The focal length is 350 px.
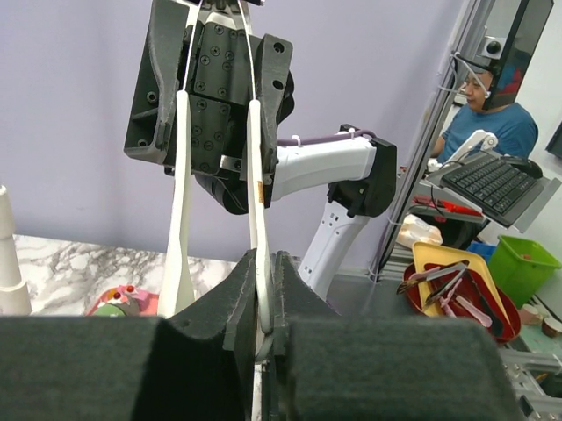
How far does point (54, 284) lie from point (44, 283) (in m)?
0.02

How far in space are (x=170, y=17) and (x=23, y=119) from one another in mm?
730

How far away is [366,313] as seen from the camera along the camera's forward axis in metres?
0.83

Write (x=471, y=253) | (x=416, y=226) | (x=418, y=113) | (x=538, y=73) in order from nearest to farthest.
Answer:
(x=418, y=113)
(x=471, y=253)
(x=416, y=226)
(x=538, y=73)

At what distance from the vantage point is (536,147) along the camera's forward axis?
2.39 m

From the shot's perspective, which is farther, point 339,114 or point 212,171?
point 339,114

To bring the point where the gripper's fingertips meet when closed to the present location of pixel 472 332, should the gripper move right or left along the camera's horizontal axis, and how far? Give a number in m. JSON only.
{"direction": "right", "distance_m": 0.025}

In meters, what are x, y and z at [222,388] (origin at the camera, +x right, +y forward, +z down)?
(-0.012, 0.067, 0.034)

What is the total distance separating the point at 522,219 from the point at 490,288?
0.36 metres

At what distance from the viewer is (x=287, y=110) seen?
37.0cm

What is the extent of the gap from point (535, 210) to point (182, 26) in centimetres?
74.3

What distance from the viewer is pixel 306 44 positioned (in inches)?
26.94

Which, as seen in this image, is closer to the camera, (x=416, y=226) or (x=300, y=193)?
(x=300, y=193)

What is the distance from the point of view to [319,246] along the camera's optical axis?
1.865 feet

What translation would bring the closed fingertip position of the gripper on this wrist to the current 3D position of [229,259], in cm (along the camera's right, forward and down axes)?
(-14.2, 79.5, 10.3)

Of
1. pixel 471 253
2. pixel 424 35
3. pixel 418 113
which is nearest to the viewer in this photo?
pixel 424 35

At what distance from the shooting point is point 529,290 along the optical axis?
222.8cm

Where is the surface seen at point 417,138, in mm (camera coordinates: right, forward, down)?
(305, 782, -175)

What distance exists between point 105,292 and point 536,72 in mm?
3027

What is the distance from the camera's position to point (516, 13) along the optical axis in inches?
20.59

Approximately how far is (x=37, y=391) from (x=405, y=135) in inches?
33.09

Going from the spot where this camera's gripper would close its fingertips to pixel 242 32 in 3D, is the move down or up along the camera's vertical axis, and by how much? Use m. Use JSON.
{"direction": "up", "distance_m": 0.145}

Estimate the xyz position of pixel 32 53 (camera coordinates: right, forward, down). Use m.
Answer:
(-0.497, 0.672, -0.320)

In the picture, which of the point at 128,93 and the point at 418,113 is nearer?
the point at 128,93

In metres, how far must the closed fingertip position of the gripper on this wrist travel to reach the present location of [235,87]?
0.14

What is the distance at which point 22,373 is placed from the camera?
1.22 inches

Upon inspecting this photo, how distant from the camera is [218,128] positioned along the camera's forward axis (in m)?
0.23
